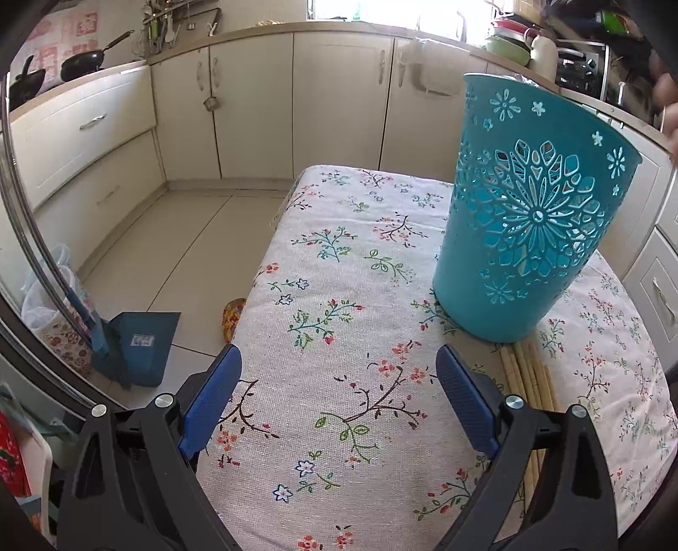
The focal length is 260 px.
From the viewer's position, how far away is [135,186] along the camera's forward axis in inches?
35.09

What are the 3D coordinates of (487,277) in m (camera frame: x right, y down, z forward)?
(0.086, 0.001, 0.132)

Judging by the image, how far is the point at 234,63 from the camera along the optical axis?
27.88 inches

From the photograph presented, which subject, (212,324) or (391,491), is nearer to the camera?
(391,491)

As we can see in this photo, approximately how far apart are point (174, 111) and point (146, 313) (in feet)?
2.958

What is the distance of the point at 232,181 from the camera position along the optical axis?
1.108 m

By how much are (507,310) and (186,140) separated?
1316 mm

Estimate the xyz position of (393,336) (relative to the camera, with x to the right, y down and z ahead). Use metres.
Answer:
(0.036, 0.039, 0.160)

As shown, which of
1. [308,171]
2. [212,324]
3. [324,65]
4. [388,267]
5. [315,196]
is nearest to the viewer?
[388,267]

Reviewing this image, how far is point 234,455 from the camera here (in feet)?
0.323

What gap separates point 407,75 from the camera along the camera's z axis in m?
0.712

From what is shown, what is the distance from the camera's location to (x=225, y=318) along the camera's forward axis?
0.577 meters

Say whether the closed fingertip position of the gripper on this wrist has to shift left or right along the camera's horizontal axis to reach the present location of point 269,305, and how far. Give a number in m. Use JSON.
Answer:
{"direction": "left", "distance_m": 0.045}

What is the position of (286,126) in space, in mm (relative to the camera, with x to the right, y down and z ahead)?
(-203, -599, 911)

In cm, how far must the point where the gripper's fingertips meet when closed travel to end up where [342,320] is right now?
3.7

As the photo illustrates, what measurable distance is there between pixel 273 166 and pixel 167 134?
0.584 metres

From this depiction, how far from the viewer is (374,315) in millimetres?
172

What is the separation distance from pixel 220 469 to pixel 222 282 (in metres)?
0.714

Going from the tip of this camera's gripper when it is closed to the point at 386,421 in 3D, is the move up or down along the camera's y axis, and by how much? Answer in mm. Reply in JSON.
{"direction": "down", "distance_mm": 43}

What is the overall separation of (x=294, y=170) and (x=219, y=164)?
0.368 metres

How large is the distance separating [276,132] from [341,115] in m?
0.273

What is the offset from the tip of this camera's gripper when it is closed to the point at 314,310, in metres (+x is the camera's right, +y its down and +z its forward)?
(-0.015, -0.012, 0.040)

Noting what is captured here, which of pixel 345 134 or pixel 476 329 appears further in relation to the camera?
pixel 345 134

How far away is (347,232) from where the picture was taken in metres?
0.233

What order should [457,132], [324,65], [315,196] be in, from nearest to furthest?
[315,196], [324,65], [457,132]

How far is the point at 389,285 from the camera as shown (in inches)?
7.54

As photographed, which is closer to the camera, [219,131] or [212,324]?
[212,324]
